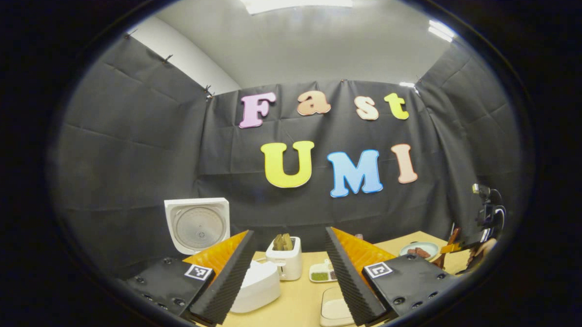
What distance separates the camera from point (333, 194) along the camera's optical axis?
906mm

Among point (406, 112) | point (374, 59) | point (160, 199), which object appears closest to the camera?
point (160, 199)

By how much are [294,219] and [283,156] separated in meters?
0.455

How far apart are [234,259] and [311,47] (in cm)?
263.3

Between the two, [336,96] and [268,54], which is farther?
[268,54]

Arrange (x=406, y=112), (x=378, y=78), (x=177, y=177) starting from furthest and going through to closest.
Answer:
(x=378, y=78)
(x=406, y=112)
(x=177, y=177)

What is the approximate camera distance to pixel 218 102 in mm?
1222

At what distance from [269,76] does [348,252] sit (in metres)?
3.082

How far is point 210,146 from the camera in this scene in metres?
1.100

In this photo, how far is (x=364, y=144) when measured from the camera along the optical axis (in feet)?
3.142

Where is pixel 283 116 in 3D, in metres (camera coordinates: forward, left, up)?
(1.078, 0.055, 0.388)

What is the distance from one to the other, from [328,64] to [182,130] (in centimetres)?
239.6

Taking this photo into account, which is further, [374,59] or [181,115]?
[374,59]

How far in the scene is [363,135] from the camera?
3.199 feet

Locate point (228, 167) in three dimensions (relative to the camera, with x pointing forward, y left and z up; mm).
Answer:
(1033, 438, -31)

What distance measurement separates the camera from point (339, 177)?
926 mm

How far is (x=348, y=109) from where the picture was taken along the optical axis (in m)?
1.031

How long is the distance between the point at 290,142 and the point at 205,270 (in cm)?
98.6

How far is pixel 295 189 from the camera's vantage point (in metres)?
0.945

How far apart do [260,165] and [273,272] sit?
0.767 m

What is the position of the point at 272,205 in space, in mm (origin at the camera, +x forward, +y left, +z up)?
(936, 115, -298)

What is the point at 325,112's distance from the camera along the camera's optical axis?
1.030 metres

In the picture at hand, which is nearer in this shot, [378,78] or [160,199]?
[160,199]
